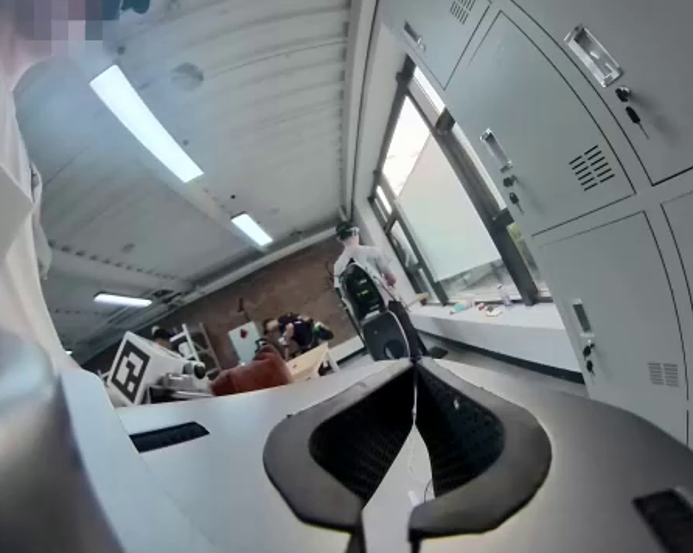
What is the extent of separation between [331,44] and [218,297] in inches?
193.92

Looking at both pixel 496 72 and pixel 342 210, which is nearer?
pixel 496 72

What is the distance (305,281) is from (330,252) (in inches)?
31.90

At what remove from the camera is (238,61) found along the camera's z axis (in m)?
1.421

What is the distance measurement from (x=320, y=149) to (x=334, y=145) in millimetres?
198

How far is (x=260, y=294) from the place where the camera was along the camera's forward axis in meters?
5.018

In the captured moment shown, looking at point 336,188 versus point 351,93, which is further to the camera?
point 336,188

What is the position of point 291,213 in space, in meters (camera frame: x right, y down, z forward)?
(-1.022, -1.112, 4.239)

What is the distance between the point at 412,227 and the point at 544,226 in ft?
8.866

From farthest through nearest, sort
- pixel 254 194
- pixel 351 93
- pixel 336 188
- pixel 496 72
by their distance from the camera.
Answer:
1. pixel 336 188
2. pixel 254 194
3. pixel 351 93
4. pixel 496 72

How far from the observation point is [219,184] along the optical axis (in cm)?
277.9

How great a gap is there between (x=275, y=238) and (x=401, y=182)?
3013 mm

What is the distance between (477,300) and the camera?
2123 mm

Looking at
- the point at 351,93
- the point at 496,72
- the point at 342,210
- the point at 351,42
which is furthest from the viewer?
the point at 342,210

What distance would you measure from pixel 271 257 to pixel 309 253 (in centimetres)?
80.0

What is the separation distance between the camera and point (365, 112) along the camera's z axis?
2.114 m

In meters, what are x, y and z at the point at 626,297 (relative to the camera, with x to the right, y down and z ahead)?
(0.507, 0.062, 0.243)

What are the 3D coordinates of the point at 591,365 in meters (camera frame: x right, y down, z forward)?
(0.589, 0.257, 0.377)

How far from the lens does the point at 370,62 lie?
155.1cm

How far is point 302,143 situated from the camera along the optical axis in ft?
8.740

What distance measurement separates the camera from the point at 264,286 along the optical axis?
198.31 inches

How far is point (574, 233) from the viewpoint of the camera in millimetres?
317

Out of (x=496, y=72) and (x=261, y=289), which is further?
(x=261, y=289)
